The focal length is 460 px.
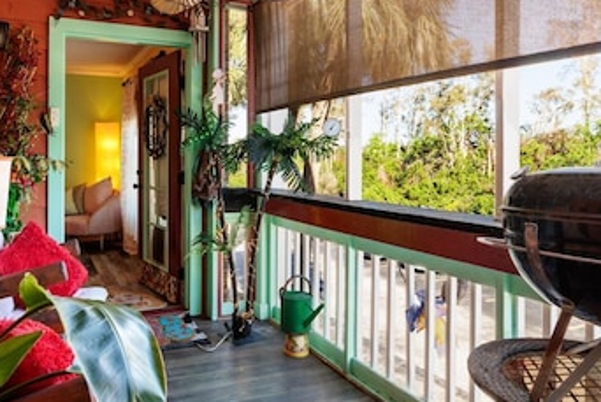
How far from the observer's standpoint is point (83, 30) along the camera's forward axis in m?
3.32

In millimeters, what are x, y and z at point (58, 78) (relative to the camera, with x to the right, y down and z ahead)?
(-1845, -936, 3243)

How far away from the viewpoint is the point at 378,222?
2530mm

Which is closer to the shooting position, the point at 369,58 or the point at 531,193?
the point at 531,193

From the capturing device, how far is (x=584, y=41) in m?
1.66

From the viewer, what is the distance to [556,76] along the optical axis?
6.74 feet

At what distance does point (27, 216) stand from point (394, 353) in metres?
2.71

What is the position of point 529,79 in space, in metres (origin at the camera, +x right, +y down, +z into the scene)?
(0.92, -0.51, 2.05)

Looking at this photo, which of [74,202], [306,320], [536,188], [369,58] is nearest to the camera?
[536,188]

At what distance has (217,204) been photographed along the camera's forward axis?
354cm

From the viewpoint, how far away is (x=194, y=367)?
2.85 meters

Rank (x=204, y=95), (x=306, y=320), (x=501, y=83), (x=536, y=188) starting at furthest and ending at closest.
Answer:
1. (x=204, y=95)
2. (x=306, y=320)
3. (x=501, y=83)
4. (x=536, y=188)

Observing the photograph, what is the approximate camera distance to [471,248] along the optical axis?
206cm

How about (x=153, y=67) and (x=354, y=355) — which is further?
(x=153, y=67)

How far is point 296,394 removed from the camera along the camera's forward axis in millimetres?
2622

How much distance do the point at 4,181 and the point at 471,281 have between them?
2.09 meters

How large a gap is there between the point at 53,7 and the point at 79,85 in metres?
3.50

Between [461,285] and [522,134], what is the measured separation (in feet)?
2.56

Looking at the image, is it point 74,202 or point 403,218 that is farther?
point 74,202

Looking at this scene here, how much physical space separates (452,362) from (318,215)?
1.10m

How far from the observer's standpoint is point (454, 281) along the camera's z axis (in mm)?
2286

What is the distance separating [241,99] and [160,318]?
1857 millimetres

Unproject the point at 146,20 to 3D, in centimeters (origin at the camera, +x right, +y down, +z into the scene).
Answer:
(-126, -148, 354)
